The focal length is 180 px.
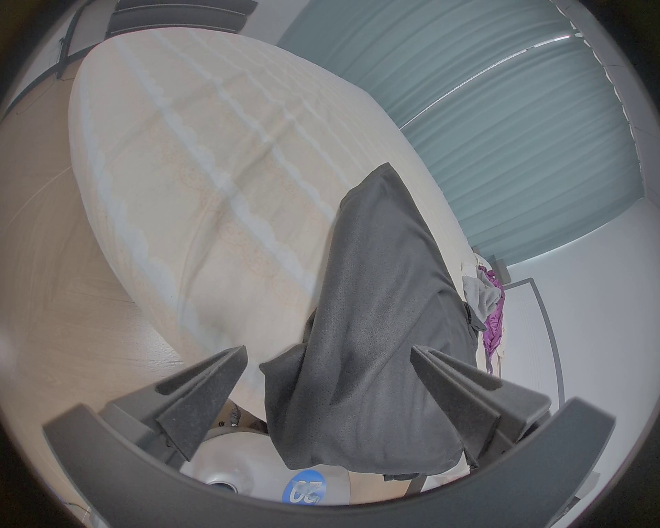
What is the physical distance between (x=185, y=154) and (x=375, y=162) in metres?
0.345

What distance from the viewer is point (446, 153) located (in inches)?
46.42

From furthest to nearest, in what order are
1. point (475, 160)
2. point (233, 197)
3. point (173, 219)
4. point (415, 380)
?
point (475, 160), point (415, 380), point (233, 197), point (173, 219)

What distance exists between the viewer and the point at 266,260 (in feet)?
0.406

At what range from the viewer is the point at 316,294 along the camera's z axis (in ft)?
0.465

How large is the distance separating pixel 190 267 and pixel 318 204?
0.130 metres

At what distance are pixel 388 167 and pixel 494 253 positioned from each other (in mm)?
1972

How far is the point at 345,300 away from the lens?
0.141m

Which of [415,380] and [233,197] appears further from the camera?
[415,380]

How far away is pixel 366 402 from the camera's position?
0.131 meters

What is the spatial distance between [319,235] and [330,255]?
0.023 m

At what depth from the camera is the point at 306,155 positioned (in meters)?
0.195

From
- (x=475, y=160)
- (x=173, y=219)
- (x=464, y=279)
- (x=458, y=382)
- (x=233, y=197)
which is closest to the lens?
(x=458, y=382)

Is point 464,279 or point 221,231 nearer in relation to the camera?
point 221,231

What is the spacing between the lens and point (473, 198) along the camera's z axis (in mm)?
1277

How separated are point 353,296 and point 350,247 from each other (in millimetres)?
45

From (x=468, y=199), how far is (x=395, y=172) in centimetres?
154.0

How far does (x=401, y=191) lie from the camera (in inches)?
12.85

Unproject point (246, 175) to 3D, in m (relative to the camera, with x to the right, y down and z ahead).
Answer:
(-0.070, -0.075, 0.133)

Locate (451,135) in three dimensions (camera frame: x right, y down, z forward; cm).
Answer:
(98.5, -104.5, 107.0)

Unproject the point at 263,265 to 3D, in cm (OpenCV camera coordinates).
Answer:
(-4.7, 0.1, 12.1)

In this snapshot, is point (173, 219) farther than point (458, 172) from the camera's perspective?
No

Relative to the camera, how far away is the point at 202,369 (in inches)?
2.37
